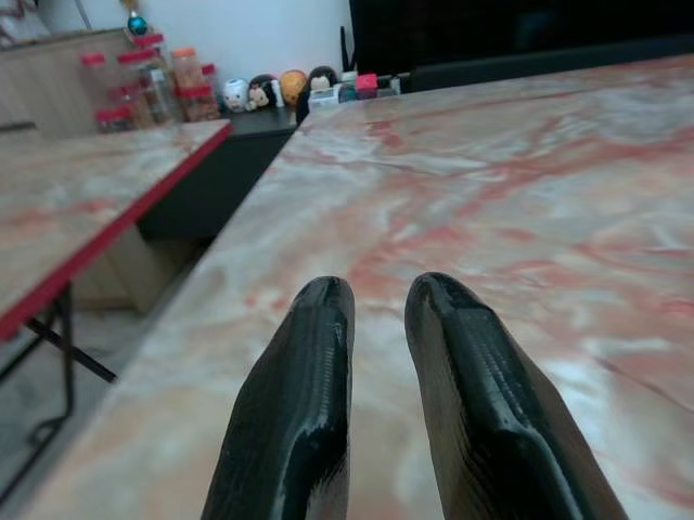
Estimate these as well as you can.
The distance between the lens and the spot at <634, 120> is 0.47 m.
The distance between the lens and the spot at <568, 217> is 0.33 m.
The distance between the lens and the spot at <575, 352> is 0.22 m.
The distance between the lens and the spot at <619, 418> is 0.18 m.
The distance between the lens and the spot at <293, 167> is 0.52 m.
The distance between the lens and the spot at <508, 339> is 0.07 m.
